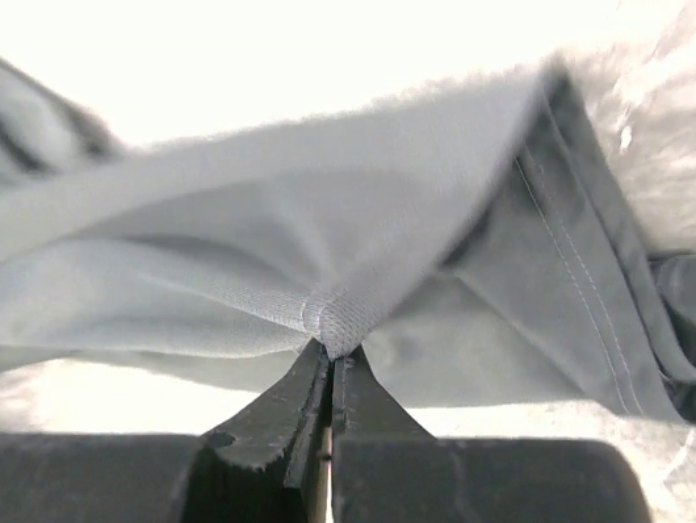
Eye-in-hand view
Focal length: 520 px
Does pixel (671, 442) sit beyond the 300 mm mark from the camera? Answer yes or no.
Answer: no
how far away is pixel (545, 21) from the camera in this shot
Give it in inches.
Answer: Estimated at 8.6 in.
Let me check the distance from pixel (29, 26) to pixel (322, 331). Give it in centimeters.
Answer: ~30.4 cm
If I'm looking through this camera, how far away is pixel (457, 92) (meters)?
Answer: That's 0.236 m.
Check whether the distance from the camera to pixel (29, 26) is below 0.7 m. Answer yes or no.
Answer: yes
